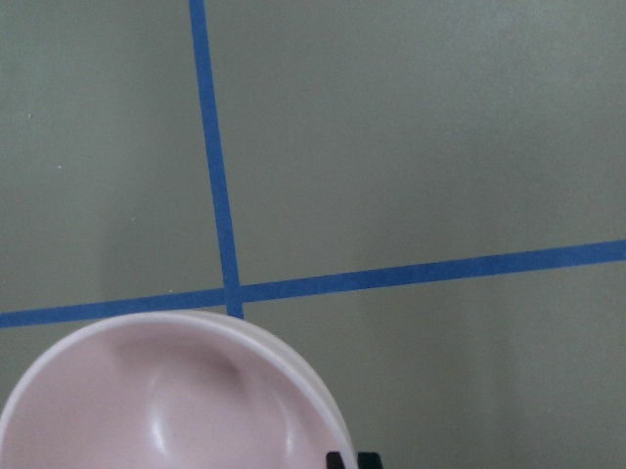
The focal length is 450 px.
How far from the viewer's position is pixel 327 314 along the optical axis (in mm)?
251

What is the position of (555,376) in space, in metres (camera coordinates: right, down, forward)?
(0.120, 0.072, 0.224)

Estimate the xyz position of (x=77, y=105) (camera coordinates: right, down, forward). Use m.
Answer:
(-0.153, -0.083, 0.292)

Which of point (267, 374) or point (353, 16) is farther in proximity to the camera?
point (353, 16)

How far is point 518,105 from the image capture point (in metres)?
0.233

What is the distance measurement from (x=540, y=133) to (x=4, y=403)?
1.210ft

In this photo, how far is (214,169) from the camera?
269 mm

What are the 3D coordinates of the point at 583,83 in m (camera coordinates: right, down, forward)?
(0.136, -0.075, 0.227)

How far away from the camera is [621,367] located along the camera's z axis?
218 millimetres

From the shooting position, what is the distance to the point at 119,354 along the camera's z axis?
0.193 m

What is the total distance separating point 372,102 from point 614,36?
0.406 ft

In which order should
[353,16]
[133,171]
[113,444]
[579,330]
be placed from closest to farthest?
1. [113,444]
2. [579,330]
3. [353,16]
4. [133,171]

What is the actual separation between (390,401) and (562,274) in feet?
0.360

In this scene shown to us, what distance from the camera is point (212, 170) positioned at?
0.269 metres

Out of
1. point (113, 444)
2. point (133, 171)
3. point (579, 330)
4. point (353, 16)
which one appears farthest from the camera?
point (133, 171)

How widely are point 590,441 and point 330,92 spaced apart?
22.4 cm

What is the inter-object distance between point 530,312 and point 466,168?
0.080m

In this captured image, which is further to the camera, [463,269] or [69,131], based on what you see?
[69,131]

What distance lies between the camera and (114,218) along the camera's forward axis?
0.283 metres

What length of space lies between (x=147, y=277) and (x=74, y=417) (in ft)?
0.339

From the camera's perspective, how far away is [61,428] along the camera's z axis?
0.597 ft

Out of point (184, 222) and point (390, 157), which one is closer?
point (390, 157)

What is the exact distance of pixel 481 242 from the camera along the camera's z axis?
23.4cm
